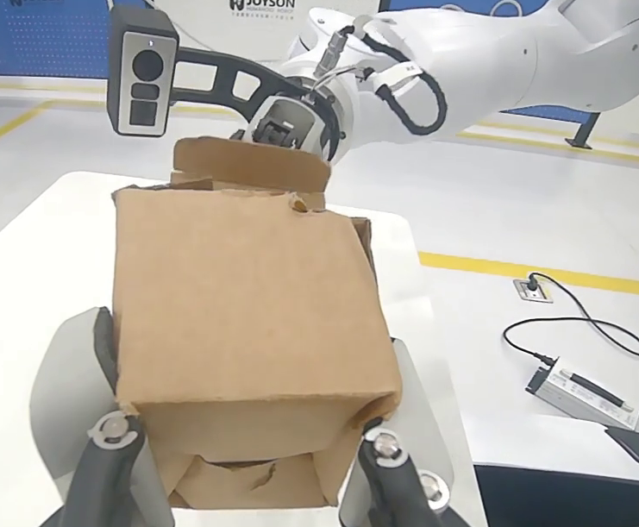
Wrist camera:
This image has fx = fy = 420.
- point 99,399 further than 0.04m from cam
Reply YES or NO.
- YES.
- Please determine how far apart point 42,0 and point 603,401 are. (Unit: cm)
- Roughly 367.9cm.
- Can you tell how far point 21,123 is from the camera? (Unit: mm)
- Roughly 2543mm.
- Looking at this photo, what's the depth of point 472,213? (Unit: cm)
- Roughly 218.2cm.
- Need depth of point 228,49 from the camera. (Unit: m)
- Roughly 2.929m.
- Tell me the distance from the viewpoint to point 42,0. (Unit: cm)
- Roughly 270.7cm.
